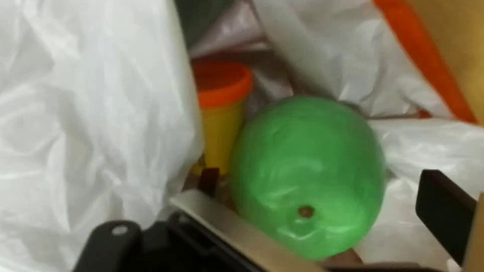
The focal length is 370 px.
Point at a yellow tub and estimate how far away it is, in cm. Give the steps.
Position in the image: (221, 132)
Edges: (221, 61), (231, 154)
Size in the image = sqrt((231 - 221)**2 + (154 - 61)**2) = 94 px
Actual size ~ 5.2 cm
Depth = focal length * actual size / size in the image = 370 * 5.2 / 94 = 20.5 cm
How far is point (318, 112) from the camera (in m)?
0.180
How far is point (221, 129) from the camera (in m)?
0.199
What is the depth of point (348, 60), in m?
0.194
